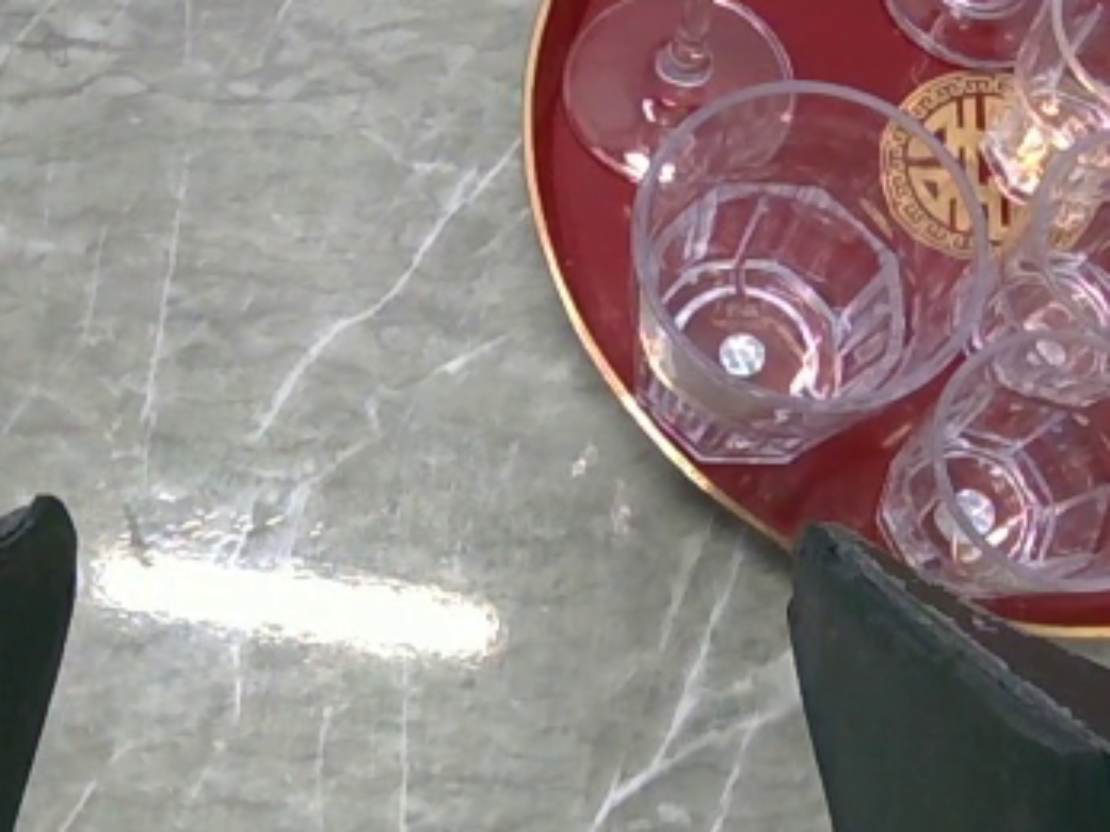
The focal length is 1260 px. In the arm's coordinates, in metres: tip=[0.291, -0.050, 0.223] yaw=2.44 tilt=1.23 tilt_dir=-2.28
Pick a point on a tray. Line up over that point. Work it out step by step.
Tray: at (836, 17)
Where the gripper would land: (430, 716)
Offset right in the image ≈ 0.128 m
Offset up in the image ≈ 0.226 m
Image right, in the arm's axes = (cos(yaw), sin(yaw)) = (cos(2.44), sin(2.44)) = (-0.764, 0.645)
Image up, in the arm's axes = (-sin(yaw), cos(yaw)) = (-0.645, -0.764)
Move = offset right × image right + offset up × image up = 0.128 × (-0.764, 0.645) + 0.226 × (-0.645, -0.764) = (-0.244, -0.090) m
Target = tip + move = (0.291, -0.050) + (-0.244, -0.090) = (0.047, -0.140) m
Distance to move = √((-0.244)² + (-0.090)²) = 0.260 m
Lined up before the move (within 0.02 m)? 0.260 ≥ 0.02, so no
